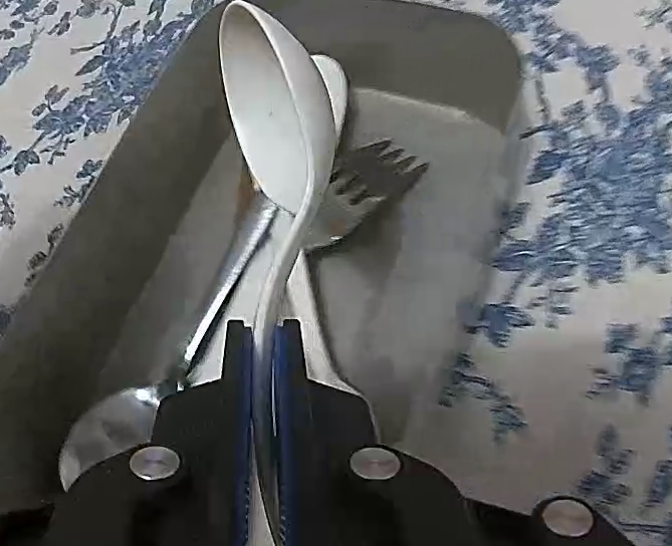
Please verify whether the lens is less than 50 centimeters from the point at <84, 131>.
Yes.
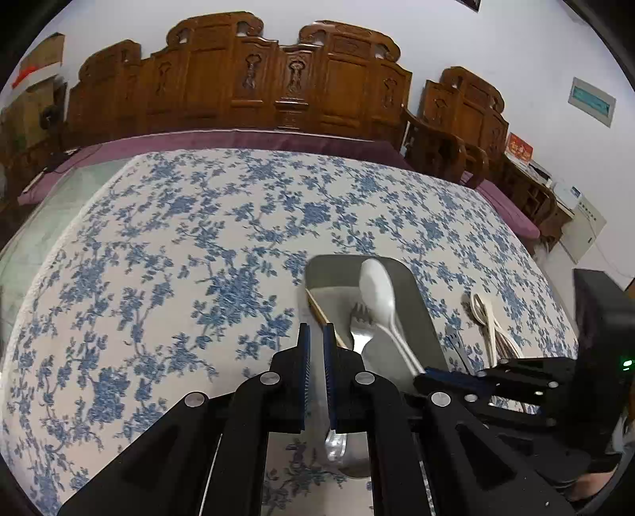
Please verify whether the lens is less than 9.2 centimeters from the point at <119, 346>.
No.
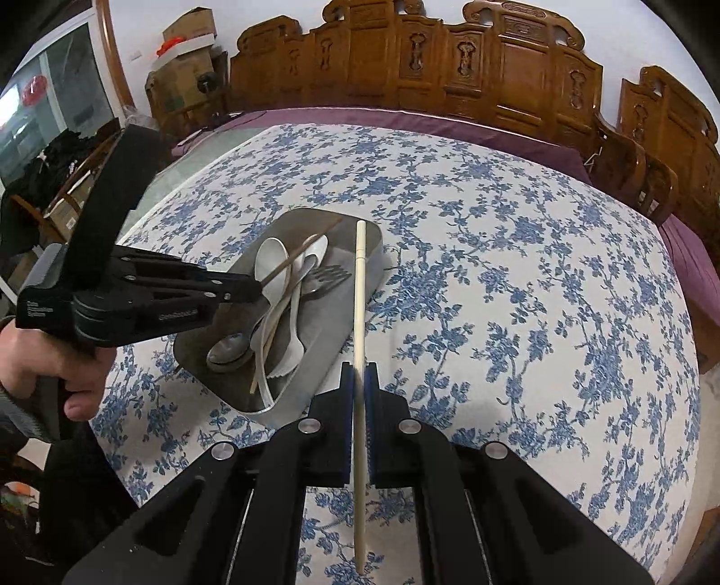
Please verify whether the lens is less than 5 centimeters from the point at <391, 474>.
No.
